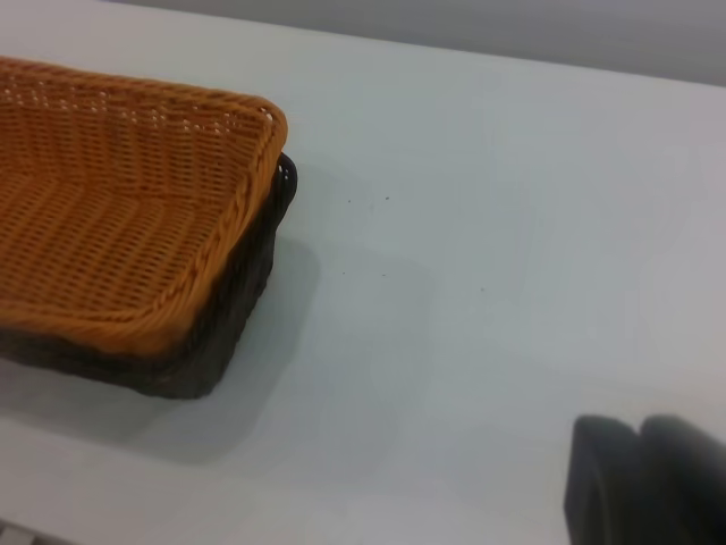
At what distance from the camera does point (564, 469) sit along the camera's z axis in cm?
37.4

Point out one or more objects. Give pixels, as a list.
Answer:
- baskets (102, 227)

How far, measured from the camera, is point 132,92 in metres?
0.47

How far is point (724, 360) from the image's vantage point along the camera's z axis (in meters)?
0.41

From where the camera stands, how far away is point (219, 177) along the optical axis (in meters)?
0.49

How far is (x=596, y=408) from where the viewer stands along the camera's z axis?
1.298ft
